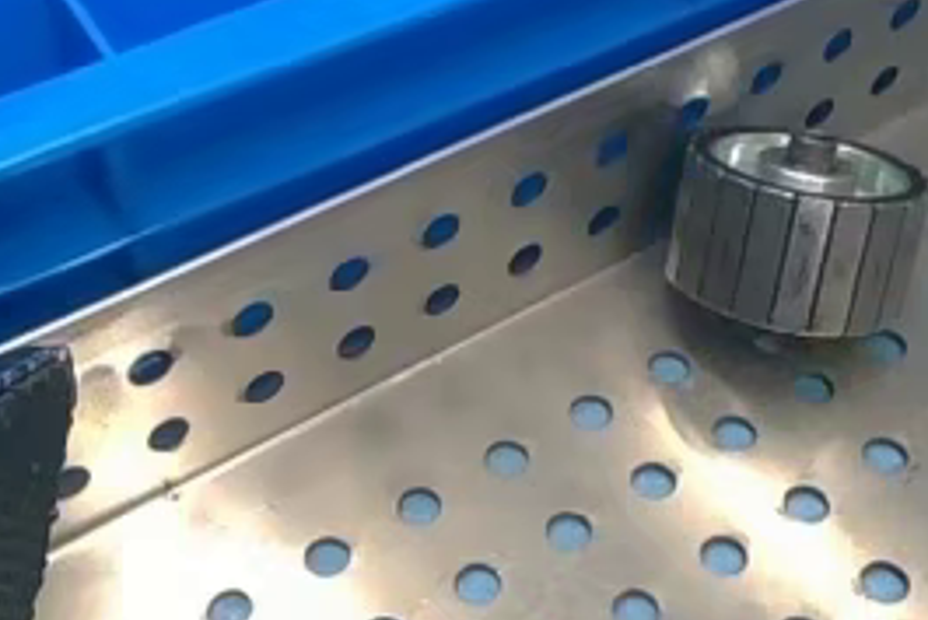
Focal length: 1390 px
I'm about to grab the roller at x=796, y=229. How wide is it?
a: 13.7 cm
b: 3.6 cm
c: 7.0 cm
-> b
